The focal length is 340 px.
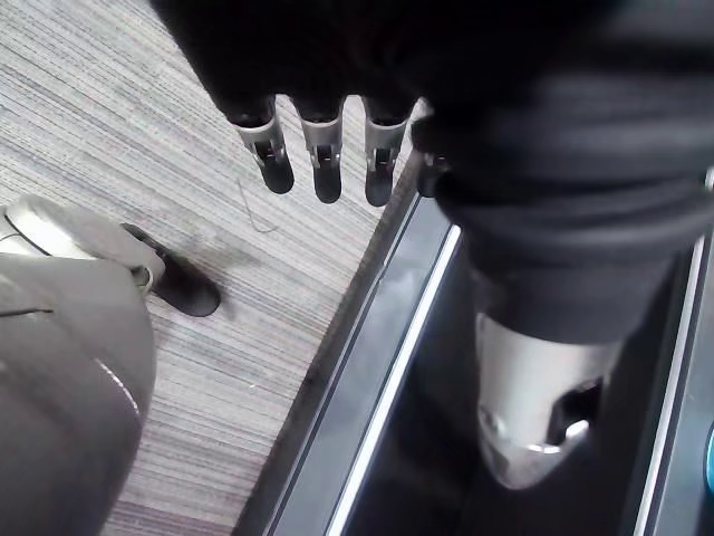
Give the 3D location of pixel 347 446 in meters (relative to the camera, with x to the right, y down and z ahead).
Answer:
(-0.029, 0.253, 0.510)

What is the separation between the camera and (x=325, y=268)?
2.162ft

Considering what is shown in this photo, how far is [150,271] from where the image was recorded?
34.4 centimetres

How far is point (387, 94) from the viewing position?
8.5 cm

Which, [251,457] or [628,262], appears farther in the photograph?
[251,457]

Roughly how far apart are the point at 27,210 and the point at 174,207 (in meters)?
0.34

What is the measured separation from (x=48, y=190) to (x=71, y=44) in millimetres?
228

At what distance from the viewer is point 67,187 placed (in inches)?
19.61

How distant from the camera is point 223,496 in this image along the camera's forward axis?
0.56 m

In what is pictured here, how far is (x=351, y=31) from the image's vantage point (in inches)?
2.42

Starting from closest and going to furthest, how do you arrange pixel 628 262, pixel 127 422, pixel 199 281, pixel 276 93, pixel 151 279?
pixel 628 262, pixel 276 93, pixel 127 422, pixel 151 279, pixel 199 281

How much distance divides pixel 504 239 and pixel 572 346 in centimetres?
3.0

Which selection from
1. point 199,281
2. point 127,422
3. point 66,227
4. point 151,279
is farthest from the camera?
point 199,281

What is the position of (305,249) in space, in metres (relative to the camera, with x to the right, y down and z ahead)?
(-0.118, -0.053, 0.645)

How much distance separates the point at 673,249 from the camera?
6.1cm

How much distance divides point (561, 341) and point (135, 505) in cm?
66.8

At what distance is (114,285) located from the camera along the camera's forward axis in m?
0.21

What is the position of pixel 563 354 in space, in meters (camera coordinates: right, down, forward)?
(0.044, 0.017, 0.076)

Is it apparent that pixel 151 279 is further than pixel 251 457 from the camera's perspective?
No

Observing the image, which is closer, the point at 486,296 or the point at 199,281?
the point at 486,296

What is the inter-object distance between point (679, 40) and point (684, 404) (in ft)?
0.98

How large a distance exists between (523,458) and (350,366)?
442 mm

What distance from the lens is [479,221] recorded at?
68 mm
